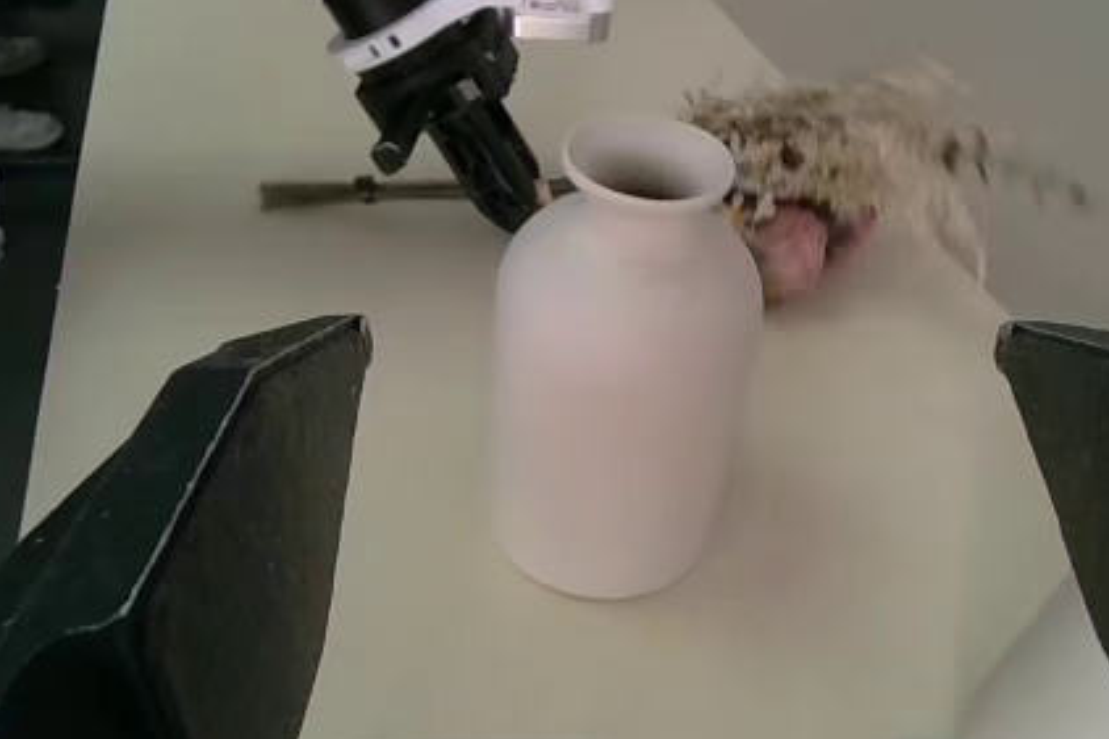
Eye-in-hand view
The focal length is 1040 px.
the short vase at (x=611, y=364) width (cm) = 7.4
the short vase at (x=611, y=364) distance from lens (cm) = 27.5
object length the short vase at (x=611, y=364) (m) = 0.148
